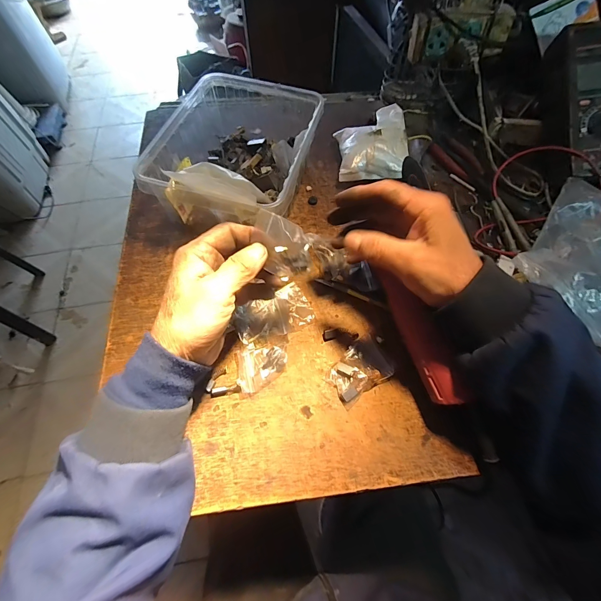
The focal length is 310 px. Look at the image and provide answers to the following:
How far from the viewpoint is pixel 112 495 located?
211 millimetres

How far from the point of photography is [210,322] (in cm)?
23.4

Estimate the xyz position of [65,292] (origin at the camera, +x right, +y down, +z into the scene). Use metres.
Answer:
(-0.950, -0.033, 1.264)

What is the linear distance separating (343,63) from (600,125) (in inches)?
27.84

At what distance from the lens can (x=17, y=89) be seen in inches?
61.61

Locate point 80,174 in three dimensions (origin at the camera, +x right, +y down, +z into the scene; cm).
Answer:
(-112.0, -64.3, 159.5)

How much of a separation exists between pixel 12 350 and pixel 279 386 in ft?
4.256

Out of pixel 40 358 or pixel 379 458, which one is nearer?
pixel 379 458

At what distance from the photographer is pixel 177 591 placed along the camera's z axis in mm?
922

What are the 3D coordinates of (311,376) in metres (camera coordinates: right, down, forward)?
(0.011, 0.082, 0.337)

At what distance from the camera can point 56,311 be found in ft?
4.013

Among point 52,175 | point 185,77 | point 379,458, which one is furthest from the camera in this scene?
point 185,77

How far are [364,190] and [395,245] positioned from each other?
0.058m

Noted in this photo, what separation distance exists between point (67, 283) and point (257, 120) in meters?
1.194

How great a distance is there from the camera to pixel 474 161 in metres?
0.481

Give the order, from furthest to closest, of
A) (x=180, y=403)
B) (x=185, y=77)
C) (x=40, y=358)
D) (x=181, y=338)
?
(x=185, y=77) > (x=40, y=358) > (x=180, y=403) > (x=181, y=338)

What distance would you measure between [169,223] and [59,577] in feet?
1.178

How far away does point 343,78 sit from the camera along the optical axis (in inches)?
35.87

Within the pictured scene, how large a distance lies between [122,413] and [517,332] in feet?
0.940

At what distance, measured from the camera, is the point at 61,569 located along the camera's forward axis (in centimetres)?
20.4

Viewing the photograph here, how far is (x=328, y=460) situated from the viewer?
301 mm

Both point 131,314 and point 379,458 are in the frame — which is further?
point 131,314

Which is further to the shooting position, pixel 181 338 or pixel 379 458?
pixel 379 458
